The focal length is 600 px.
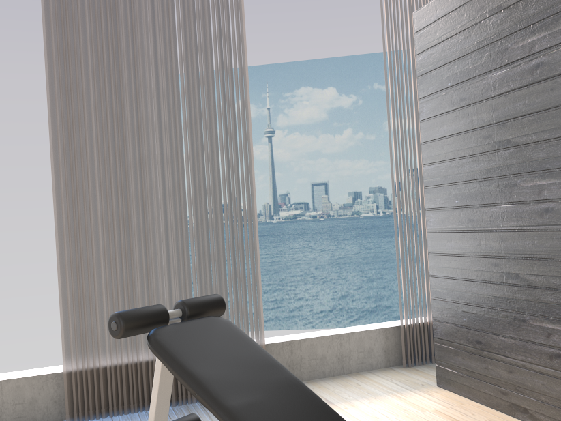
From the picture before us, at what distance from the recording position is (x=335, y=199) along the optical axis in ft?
108

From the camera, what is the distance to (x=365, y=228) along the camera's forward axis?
32.4 meters

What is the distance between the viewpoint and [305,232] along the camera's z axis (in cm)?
3308

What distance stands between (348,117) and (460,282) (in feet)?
98.9

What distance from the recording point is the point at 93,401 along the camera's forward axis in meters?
3.27

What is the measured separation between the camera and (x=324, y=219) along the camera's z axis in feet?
108

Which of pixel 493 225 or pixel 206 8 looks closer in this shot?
pixel 493 225

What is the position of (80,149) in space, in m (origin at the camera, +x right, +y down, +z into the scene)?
(-1.07, -0.33, 3.29)

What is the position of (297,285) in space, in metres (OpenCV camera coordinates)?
(0.94, 4.12, 33.14)

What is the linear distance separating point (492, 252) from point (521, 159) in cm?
49

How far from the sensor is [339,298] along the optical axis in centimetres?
3269

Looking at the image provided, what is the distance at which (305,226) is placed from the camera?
33084 mm

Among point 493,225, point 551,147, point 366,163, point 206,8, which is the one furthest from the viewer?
point 366,163

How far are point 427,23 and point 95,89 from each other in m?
1.85

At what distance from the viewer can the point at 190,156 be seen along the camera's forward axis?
11.4ft

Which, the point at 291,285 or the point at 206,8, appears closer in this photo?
the point at 206,8

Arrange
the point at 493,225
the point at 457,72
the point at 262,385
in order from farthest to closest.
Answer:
1. the point at 457,72
2. the point at 493,225
3. the point at 262,385

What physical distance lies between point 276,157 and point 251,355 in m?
31.7

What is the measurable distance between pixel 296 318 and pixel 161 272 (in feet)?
99.3

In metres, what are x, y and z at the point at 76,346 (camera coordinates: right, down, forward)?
(-1.08, 0.72, 3.23)

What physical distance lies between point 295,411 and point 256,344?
31cm

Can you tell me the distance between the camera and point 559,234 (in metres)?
2.49
